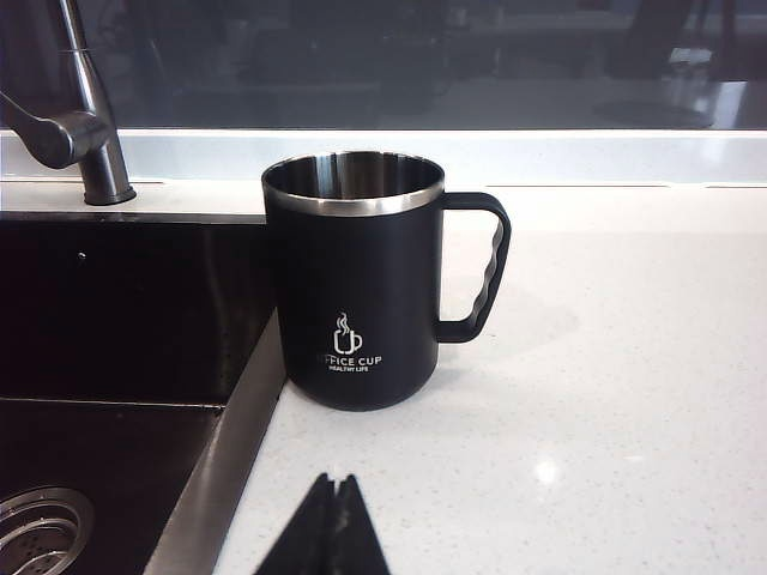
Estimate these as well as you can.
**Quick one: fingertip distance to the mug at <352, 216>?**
14.7cm

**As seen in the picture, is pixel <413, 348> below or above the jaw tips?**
above

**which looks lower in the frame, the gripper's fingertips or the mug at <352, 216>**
the gripper's fingertips

